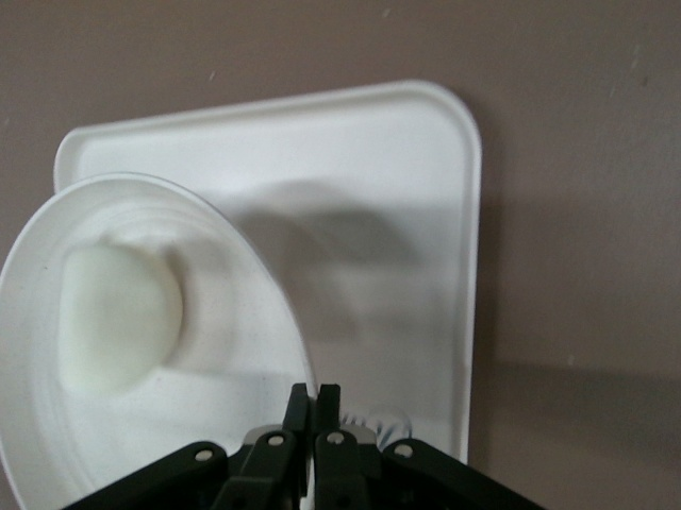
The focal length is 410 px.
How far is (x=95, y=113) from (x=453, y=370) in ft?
0.97

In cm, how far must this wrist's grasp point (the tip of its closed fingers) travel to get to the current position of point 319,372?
6.1

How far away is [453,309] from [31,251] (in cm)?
20.2

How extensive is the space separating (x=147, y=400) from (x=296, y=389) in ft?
0.38

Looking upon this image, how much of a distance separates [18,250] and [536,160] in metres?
0.24

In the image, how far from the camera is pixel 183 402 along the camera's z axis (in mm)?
218

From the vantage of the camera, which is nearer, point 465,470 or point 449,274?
point 465,470

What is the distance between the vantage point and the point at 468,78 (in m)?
0.18

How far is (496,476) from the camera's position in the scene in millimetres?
189

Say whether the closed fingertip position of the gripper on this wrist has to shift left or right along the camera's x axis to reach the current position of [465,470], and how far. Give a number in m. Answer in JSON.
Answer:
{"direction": "right", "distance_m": 0.041}

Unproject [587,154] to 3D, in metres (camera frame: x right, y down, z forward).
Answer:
(0.096, -0.040, 0.160)

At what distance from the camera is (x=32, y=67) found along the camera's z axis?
1.065 ft

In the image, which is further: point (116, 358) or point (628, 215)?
point (116, 358)

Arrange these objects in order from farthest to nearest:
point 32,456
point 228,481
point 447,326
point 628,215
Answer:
point 32,456 → point 447,326 → point 628,215 → point 228,481

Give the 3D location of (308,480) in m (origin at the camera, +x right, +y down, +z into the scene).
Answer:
(-0.011, 0.070, 0.127)

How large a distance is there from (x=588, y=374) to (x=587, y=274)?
0.136ft

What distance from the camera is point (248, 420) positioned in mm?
201

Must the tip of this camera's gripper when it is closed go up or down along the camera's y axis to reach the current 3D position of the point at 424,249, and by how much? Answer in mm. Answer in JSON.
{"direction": "up", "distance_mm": 63}

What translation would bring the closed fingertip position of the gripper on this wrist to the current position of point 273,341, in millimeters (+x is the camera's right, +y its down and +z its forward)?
(-21, -20, 27)

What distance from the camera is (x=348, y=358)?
21.5cm

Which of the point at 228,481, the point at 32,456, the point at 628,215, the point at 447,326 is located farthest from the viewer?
the point at 32,456

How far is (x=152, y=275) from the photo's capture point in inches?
8.15

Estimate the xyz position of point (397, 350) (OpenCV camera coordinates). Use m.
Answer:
(0.026, 0.046, 0.201)

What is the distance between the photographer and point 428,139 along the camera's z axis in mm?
183

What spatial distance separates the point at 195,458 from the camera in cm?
10.7

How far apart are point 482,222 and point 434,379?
0.250ft

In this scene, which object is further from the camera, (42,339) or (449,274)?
(42,339)
